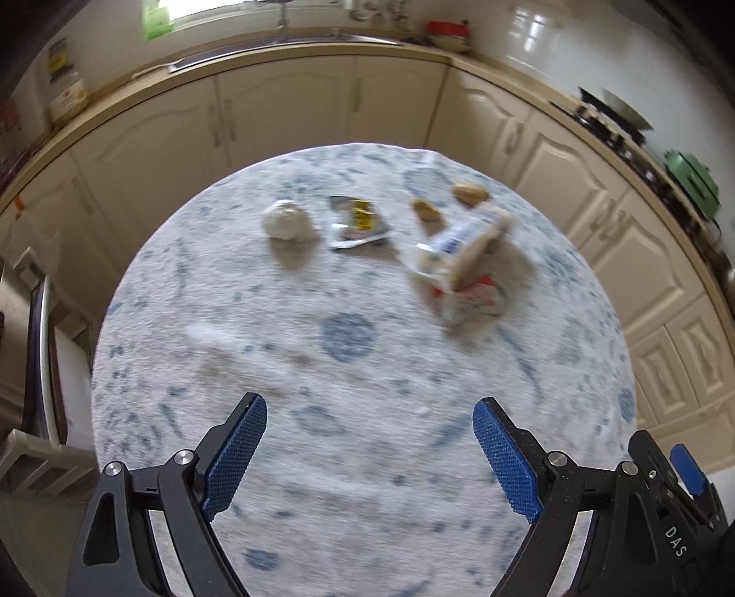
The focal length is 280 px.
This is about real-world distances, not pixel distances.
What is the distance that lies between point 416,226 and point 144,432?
0.986 ft

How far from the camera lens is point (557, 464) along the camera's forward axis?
0.065 meters

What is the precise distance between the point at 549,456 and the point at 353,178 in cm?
31.4

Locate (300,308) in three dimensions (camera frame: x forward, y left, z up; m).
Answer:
(0.212, 0.051, 0.010)

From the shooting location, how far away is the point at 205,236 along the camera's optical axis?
234 millimetres

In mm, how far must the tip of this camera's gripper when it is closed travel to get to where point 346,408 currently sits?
58

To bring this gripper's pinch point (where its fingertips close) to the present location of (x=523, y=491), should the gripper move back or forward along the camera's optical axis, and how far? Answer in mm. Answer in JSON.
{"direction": "back", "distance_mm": 66}

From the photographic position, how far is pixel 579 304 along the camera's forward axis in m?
0.260

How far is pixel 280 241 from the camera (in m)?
0.241

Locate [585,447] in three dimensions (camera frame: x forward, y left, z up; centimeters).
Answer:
(18.3, -19.6, -11.4)

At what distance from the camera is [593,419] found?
0.646 ft

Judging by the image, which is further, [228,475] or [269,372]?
[269,372]

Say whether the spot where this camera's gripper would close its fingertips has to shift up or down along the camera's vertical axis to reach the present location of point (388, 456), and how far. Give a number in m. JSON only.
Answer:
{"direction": "down", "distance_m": 0.053}

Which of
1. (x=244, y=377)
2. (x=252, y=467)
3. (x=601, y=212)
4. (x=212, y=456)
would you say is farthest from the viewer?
(x=601, y=212)

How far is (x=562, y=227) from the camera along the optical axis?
2.569 feet

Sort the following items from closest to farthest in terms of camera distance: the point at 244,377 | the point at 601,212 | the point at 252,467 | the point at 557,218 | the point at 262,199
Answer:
the point at 252,467
the point at 244,377
the point at 262,199
the point at 601,212
the point at 557,218

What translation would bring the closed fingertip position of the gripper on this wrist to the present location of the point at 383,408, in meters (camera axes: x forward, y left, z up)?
(0.055, -0.011, -0.023)

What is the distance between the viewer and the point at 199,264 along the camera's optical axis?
0.219 m

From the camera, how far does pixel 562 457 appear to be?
6.7 centimetres

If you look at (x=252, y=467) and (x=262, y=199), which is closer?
(x=252, y=467)

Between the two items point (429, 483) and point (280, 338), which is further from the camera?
point (280, 338)

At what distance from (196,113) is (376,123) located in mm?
635

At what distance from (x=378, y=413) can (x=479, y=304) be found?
0.400ft

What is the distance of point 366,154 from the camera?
0.326 m

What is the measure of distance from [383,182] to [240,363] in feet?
0.804

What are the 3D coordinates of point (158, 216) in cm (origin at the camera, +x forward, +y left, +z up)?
(65.5, 63.8, 32.1)

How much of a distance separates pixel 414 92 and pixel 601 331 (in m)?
1.036
